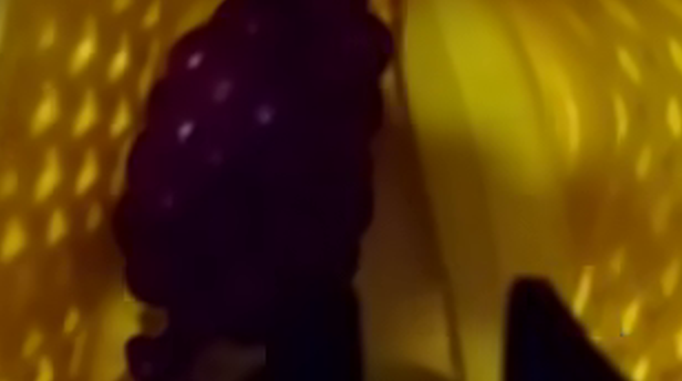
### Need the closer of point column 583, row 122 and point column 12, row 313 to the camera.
The nearer one is point column 12, row 313.

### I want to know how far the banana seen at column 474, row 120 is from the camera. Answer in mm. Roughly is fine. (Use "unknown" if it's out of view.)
The depth is 232 mm.

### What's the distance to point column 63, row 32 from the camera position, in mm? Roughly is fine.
Approximately 152 mm.

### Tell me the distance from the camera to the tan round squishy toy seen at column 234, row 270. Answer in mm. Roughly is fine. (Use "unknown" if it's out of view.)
unknown

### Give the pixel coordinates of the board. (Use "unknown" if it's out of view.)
unknown

